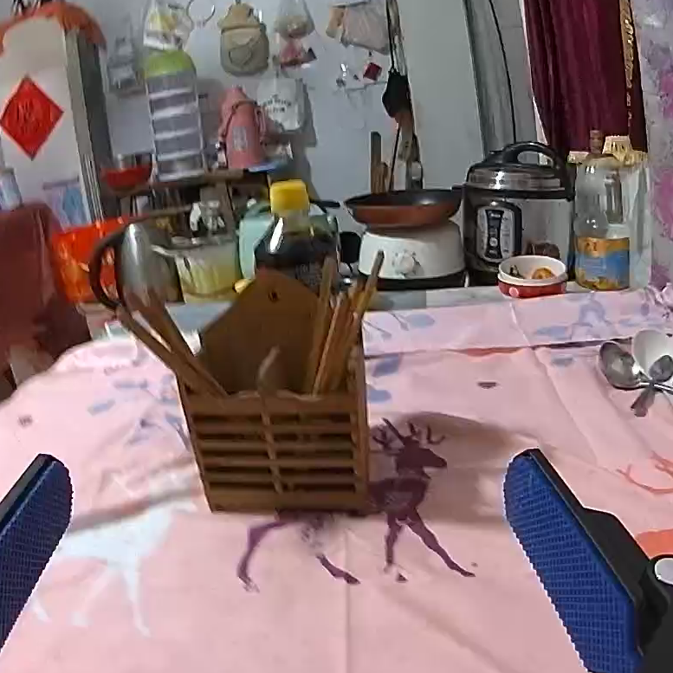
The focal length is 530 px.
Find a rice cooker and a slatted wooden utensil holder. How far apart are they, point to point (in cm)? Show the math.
Rice cooker: pixel (520, 188), depth ≈ 98.7 cm
Slatted wooden utensil holder: pixel (270, 449), depth ≈ 42.8 cm
Gap in the image plane ≈ 60.0 cm
Depth gap = 98.7 - 42.8 = 55.9 cm
Straight-line distance = sqrt(gap in the image plane^2 + depth gap^2) = sqrt(60.0^2 + 55.9^2) = 82.0 cm
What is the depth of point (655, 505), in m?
0.337
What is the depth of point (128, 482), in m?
0.503
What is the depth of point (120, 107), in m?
2.680
